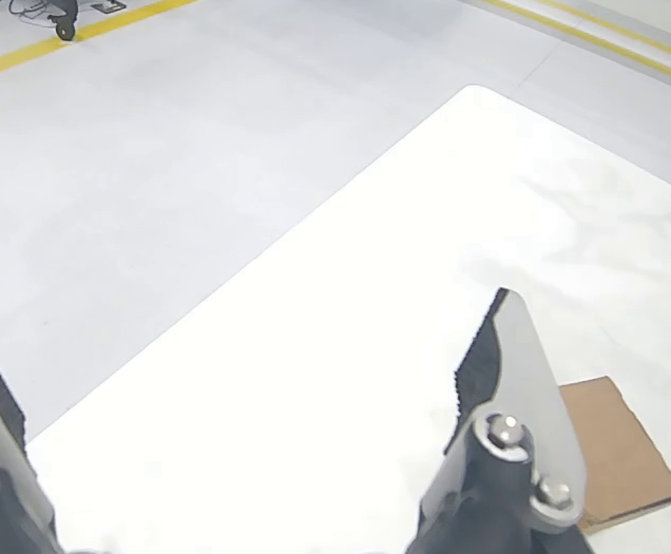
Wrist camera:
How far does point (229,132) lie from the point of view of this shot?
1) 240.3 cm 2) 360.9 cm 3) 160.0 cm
3
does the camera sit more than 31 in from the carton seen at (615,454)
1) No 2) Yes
1
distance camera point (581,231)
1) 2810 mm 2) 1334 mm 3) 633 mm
3
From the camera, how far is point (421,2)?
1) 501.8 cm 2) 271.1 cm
2
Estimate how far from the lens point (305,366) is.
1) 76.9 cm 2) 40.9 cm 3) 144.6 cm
2
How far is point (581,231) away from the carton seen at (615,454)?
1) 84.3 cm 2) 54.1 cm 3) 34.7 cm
3
